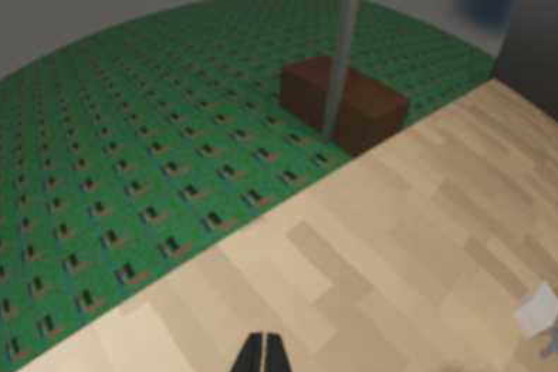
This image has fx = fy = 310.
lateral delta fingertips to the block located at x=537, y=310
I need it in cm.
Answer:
Approximately 19.1 cm to the right.
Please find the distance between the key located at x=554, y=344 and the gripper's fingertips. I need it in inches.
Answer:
About 9.6 in from the key located at x=554, y=344.
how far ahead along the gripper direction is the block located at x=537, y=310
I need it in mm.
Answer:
About 54 mm.
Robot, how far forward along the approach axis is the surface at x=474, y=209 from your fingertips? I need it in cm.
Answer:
16.2 cm ahead.
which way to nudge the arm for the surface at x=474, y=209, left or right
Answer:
Right, as far as I can tell.
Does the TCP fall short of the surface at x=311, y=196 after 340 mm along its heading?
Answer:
No
